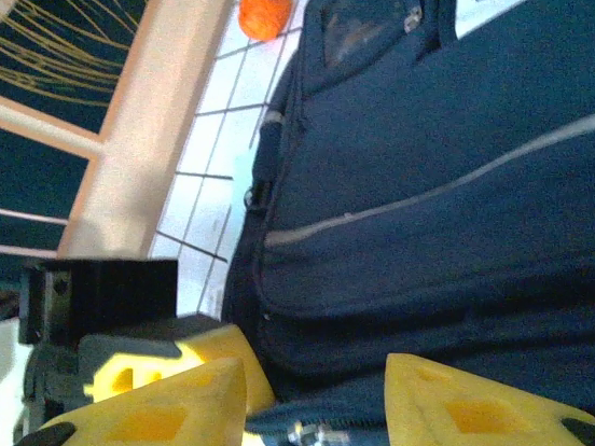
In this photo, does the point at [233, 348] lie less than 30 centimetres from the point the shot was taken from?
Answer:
yes
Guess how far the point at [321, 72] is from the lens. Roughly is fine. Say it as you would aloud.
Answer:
thirty-five centimetres
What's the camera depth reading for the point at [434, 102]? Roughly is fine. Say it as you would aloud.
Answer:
twenty-three centimetres
